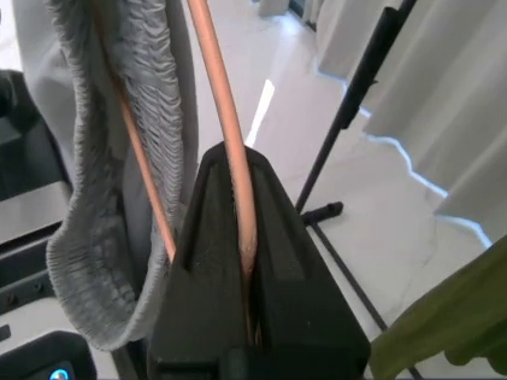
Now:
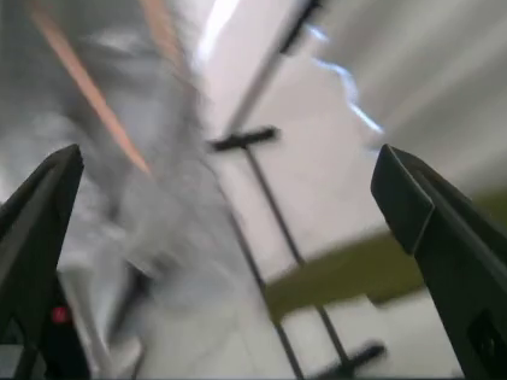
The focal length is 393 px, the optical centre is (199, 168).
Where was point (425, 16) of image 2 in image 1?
[469, 79]
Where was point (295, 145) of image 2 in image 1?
[361, 217]
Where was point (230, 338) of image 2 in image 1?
out of view
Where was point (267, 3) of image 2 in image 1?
[309, 90]
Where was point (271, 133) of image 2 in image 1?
[335, 208]
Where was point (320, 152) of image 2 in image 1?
[390, 223]
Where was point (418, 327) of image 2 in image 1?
out of view
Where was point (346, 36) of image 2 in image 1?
[392, 109]
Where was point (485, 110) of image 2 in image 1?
out of view
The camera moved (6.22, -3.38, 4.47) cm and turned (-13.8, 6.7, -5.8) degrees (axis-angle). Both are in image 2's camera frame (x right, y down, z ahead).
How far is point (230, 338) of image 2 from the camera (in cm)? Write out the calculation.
Match in image 1: out of view, so can't triangulate
Depth by eye ~ 104.8 cm
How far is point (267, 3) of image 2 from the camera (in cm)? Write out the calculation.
Match in image 1: (309, 90)
Lens distortion: small
Corrected for the turn = (309, 90) rotated by (13.8, -6.7, 5.8) degrees = (280, -1)
Disparity in x = 280 - 267 = 13 px
Pixels from centre = 280 - 199 = 81 px
Depth = (focal length * move right - pixels from centre * move ahead) / disparity = (393 * 6.22 - 81 * 4.47) / 13 = (2444.46 - 362.07) / 13 = 2082.39 / 13 = 160.2 cm
